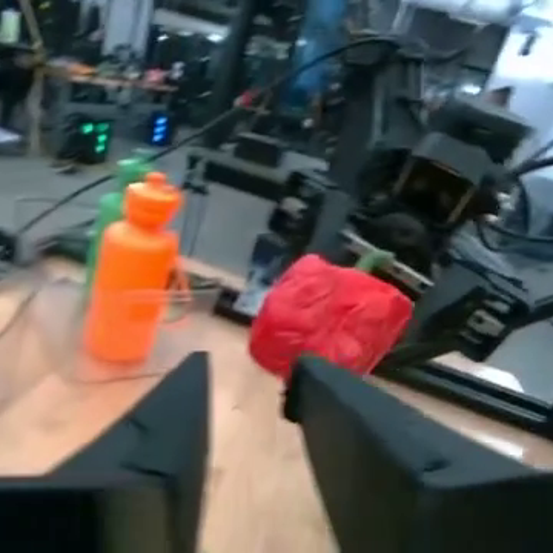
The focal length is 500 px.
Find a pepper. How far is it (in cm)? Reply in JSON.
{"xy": [329, 314], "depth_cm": 27.2}
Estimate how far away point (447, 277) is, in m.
0.319
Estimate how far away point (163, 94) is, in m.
5.017
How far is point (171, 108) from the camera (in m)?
5.102
